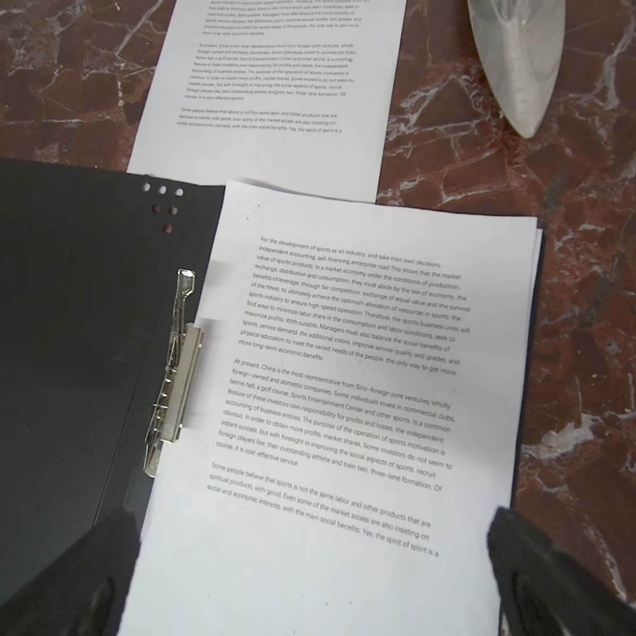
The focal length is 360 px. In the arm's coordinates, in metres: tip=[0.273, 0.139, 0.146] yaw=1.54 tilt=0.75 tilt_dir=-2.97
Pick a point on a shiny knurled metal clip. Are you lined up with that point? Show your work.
Shiny knurled metal clip: at (186, 334)
Going straight down, the gripper lands at: (345, 469)
Offset right in the image ≈ -0.098 m
Offset up in the image ≈ 0.079 m
Image right, in the arm's axes = (cos(yaw), sin(yaw)) = (cos(1.54), sin(1.54)) = (0.031, 1.000)
Image up, in the arm's axes = (-sin(yaw), cos(yaw)) = (-1.000, 0.031)
Move = offset right × image right + offset up × image up = -0.098 × (0.031, 1.000) + 0.079 × (-1.000, 0.031) = (-0.082, -0.096) m
Goal = tip + move = (0.273, 0.139) + (-0.082, -0.096) = (0.191, 0.043) m
Length of the move = √((-0.082)² + (-0.096)²) = 0.126 m
Lined up (within 0.02 m)? 0.126 ≥ 0.02, so no
